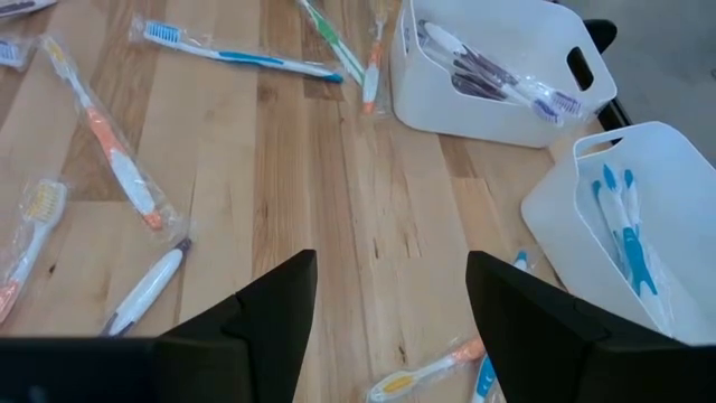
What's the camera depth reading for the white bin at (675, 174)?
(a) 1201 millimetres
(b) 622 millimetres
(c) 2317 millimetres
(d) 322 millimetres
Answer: (d) 322 millimetres
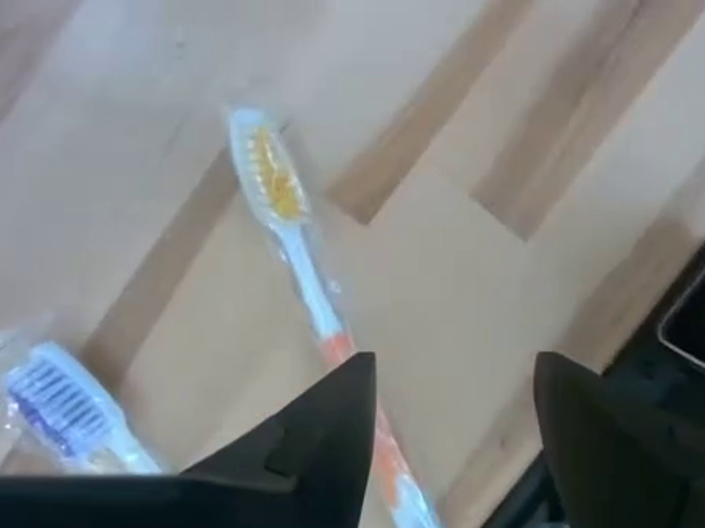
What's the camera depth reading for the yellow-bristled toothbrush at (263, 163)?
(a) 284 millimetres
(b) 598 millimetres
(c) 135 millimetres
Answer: (c) 135 millimetres
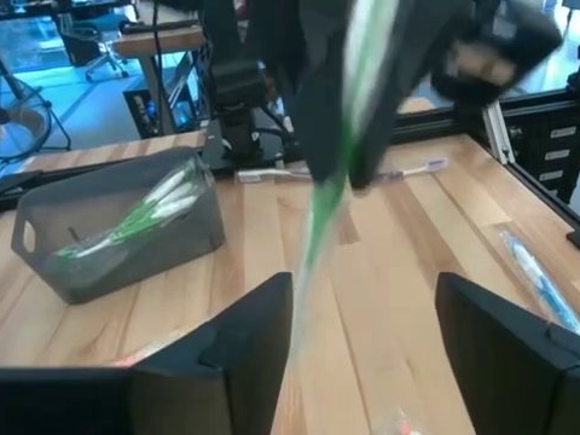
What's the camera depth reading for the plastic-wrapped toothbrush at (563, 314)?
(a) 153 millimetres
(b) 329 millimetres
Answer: (b) 329 millimetres
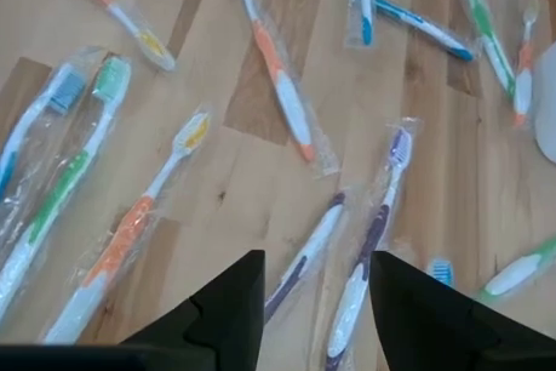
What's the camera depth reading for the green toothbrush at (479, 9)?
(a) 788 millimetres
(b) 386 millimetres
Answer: (b) 386 millimetres
